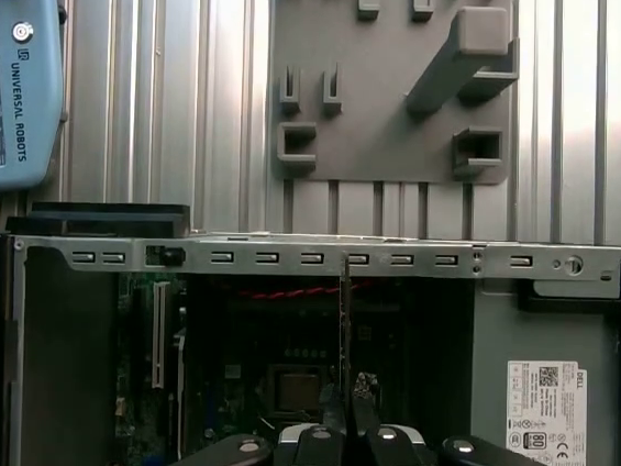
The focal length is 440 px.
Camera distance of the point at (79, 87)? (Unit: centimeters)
38.5 cm
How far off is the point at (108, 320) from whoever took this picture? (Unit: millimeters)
365 mm
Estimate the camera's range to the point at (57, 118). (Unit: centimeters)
35.2 cm
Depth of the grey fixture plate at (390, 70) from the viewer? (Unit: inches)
14.8 in
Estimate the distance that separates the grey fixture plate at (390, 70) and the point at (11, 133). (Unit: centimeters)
31.6 cm
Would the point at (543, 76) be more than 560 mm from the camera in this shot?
No
